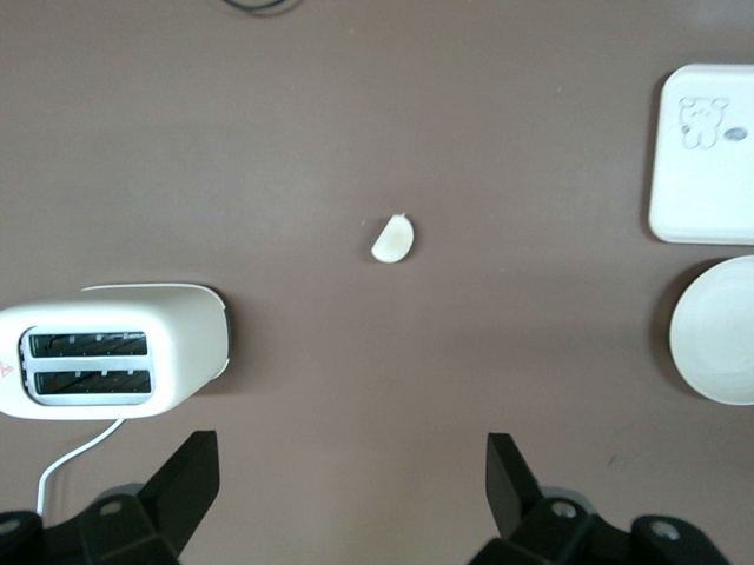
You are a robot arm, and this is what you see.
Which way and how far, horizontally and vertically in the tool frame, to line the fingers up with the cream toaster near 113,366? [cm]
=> left by 28.3 centimetres / down by 5.4 centimetres
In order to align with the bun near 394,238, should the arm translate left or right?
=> right
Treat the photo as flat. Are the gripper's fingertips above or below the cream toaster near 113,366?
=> below
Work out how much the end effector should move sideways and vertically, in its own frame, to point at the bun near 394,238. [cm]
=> right by 2.7 centimetres / up by 8.8 centimetres
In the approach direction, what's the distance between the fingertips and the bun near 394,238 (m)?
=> ~0.434 metres
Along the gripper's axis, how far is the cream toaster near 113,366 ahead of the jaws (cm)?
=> ~32.9 centimetres
